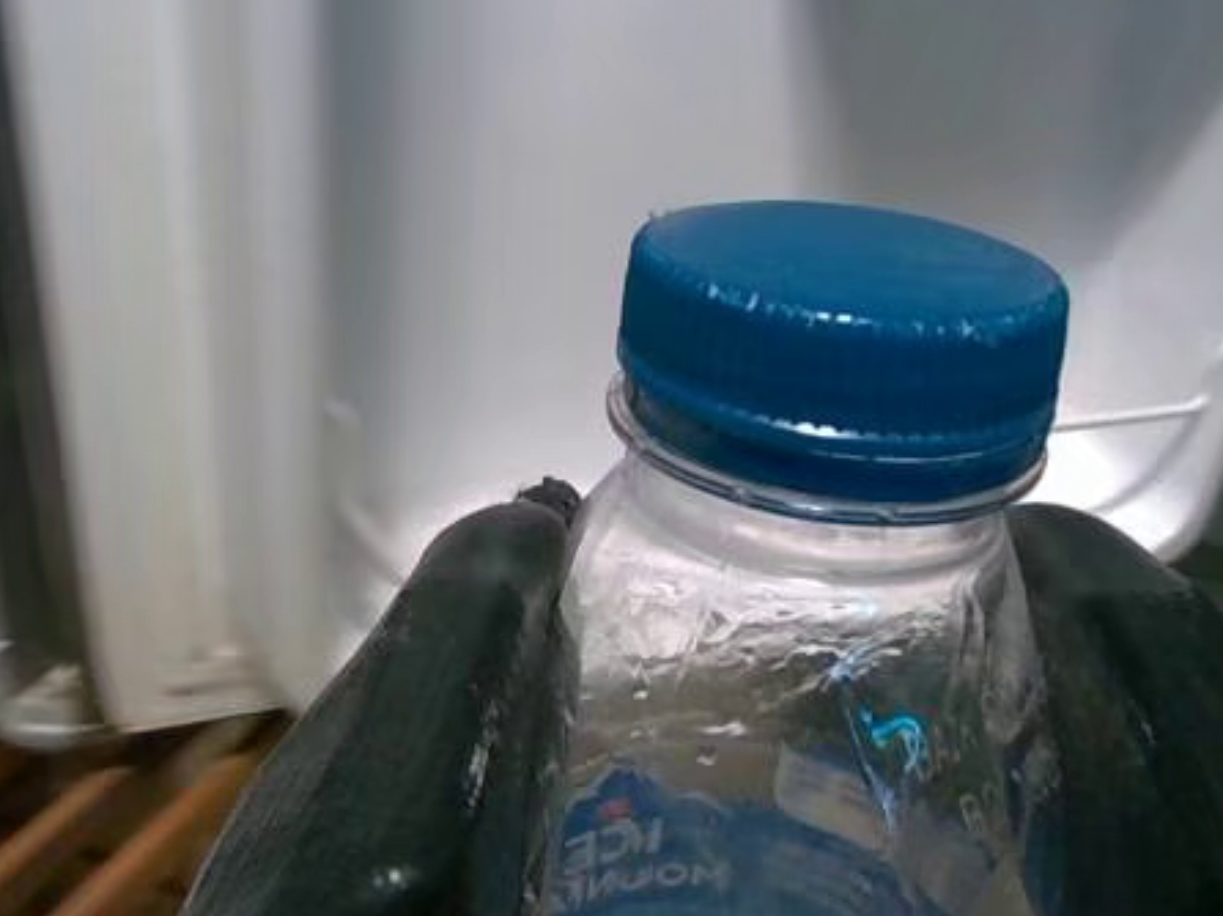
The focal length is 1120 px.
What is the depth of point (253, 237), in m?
0.257
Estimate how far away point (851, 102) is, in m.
0.337
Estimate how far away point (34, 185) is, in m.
0.280
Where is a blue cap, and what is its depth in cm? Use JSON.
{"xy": [843, 352], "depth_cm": 6.7}
